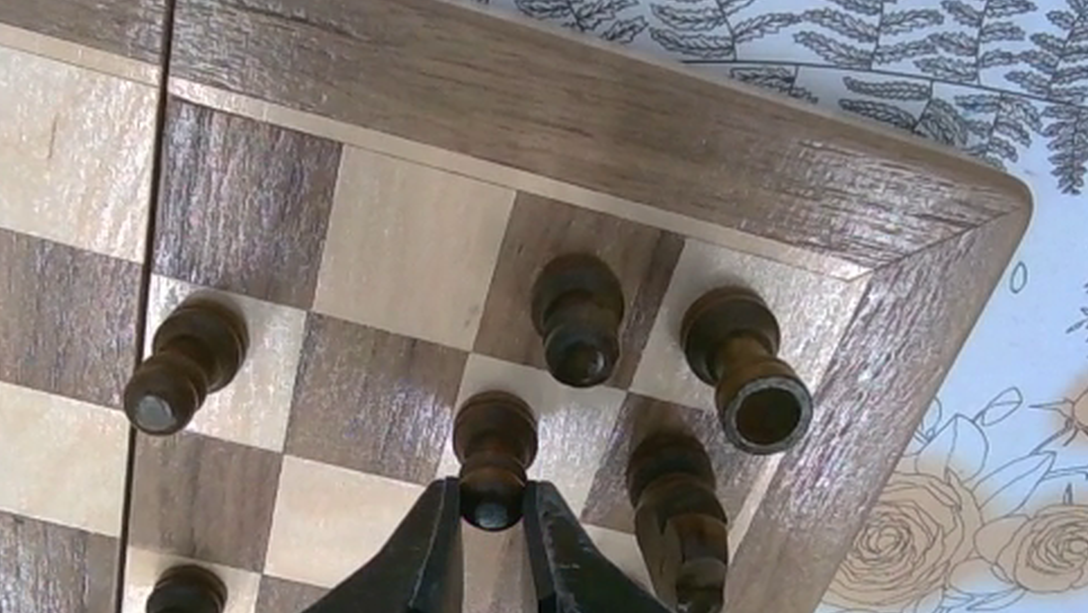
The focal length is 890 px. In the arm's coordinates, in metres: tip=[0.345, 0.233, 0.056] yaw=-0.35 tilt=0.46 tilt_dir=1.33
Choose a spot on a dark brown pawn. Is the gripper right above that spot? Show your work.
Dark brown pawn: at (201, 343)
Going straight down, the gripper lands at: (487, 507)
Gap right in the image ~ -0.048 m
Gap up in the image ~ 0.026 m
Image right, in the arm's axes = (cos(yaw), sin(yaw)) = (cos(-0.35), sin(-0.35)) = (0.939, -0.343)
Image up, in the arm's axes = (-sin(yaw), cos(yaw)) = (0.343, 0.939)
Move = gap right * image right + gap up * image up = -0.048 * (0.939, -0.343) + 0.026 * (0.343, 0.939) = (-0.036, 0.041) m
Target = tip + move = (0.345, 0.233) + (-0.036, 0.041) = (0.309, 0.274) m
Distance to move = sqrt((-0.036)**2 + 0.041**2) = 0.055 m
Lined up (within 0.02 m)? 0.055 >= 0.02, so no
